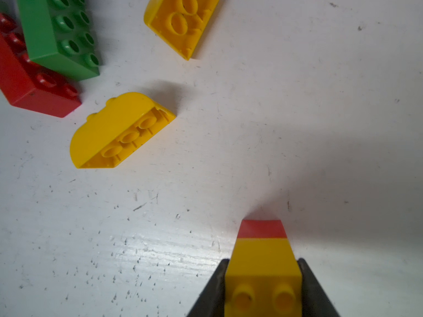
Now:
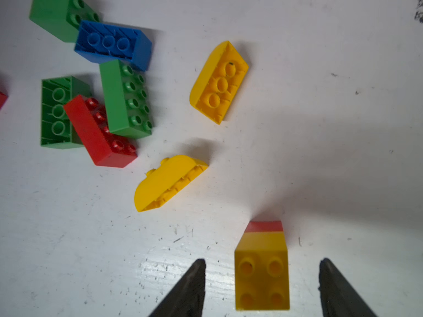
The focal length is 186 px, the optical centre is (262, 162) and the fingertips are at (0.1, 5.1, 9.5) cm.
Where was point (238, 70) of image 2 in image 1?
out of view
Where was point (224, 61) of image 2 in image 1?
out of view
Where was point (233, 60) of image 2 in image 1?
out of view
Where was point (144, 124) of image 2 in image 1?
[86, 56]
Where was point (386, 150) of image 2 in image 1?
[392, 100]
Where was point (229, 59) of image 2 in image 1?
out of view
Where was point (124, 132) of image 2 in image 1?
[54, 64]
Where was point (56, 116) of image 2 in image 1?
out of view
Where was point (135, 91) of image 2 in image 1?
[69, 10]
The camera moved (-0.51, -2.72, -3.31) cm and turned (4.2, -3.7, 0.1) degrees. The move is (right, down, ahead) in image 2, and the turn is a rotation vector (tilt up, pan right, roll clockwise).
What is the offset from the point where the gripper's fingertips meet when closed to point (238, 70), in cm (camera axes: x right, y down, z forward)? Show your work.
Match in image 1: out of view, so can't triangulate
Estimated depth ≈ 18.6 cm
Right of the camera ≈ -2.4 cm
Down from the camera ≈ -8.7 cm
From the fingertips = (right, down, depth) - fingertips = (-2.4, -8.7, 18.6) - (0.1, 5.1, 9.5) = (-2.5, -13.8, 9.1) cm
Between the fingers? no
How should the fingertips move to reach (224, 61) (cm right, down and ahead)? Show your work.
Match in image 1: out of view, so can't triangulate
Estimated depth ≈ 17.1 cm
Right of the camera ≈ -3.6 cm
Down from the camera ≈ -8.7 cm
From the fingertips = (right, down, depth) - fingertips = (-3.6, -8.7, 17.1) - (0.1, 5.1, 9.5) = (-3.7, -13.8, 7.6) cm
Between the fingers? no
